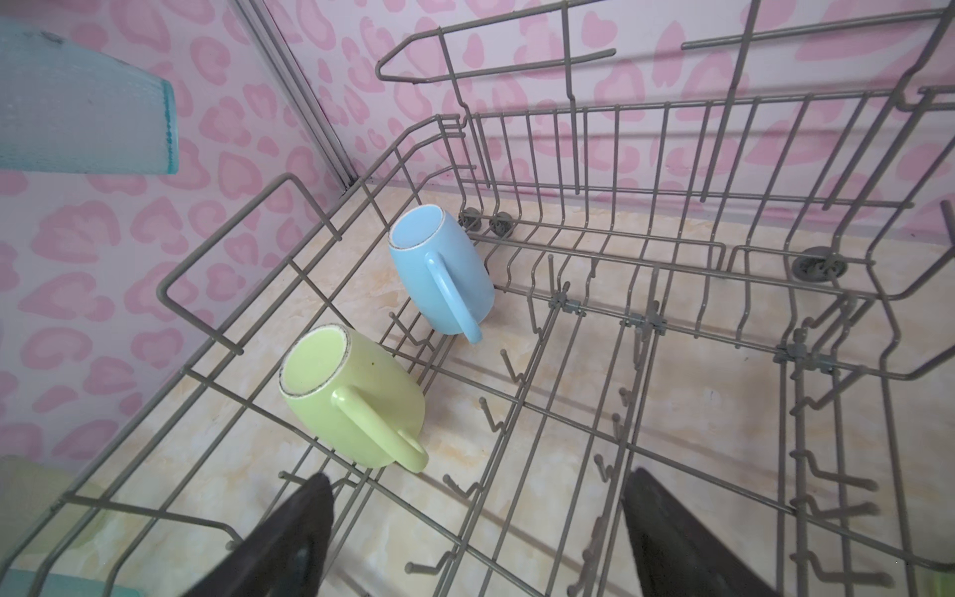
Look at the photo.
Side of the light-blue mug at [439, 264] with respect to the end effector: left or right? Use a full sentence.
To grasp the light-blue mug at [439, 264], the jaws have to slide left.
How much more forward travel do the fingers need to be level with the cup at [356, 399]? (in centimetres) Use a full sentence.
The cup at [356, 399] lies ahead of the gripper tips, along the gripper axis, by 11.0 centimetres.
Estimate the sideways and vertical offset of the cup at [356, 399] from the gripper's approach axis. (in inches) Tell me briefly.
Move the gripper 3.0 inches left and 2.7 inches down.
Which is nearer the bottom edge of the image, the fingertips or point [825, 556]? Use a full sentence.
Point [825, 556] is closer to the bottom edge than the fingertips.
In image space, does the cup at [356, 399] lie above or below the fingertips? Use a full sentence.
In the picture, the cup at [356, 399] is above the fingertips.
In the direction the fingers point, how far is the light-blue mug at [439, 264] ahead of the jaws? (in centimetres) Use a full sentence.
The remaining forward travel before the fingers are even with the light-blue mug at [439, 264] is 20.1 centimetres.
